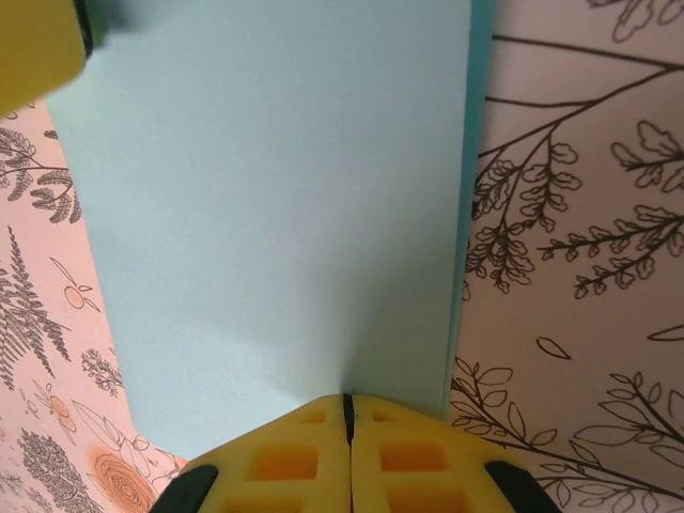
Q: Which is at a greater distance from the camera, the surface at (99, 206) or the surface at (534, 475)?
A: surface at (99, 206)
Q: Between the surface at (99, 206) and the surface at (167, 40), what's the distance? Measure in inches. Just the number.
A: 1.9
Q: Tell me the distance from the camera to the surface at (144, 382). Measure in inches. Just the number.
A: 5.0
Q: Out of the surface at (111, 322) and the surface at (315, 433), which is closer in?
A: surface at (315, 433)
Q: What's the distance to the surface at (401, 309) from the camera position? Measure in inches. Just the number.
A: 3.1
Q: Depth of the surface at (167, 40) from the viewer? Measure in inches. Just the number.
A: 3.1
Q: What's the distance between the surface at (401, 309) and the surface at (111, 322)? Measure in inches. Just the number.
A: 3.6
